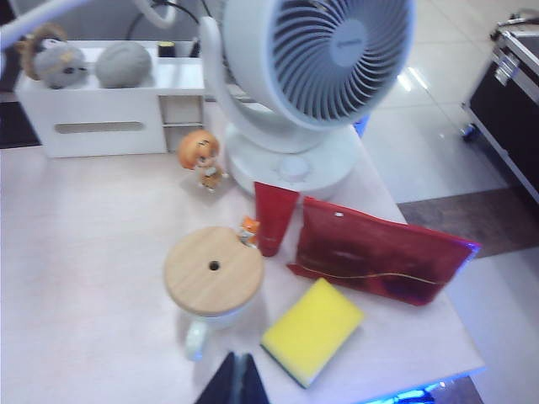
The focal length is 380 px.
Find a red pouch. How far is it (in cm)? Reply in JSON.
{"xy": [379, 262], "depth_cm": 46.1}
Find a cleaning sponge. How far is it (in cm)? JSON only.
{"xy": [312, 331], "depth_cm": 42.2}
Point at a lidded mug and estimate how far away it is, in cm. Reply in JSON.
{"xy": [212, 273], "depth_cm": 39.7}
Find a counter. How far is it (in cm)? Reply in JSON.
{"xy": [85, 253], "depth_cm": 48.7}
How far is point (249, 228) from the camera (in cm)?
42.2
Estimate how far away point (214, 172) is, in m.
0.537
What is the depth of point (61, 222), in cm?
51.3
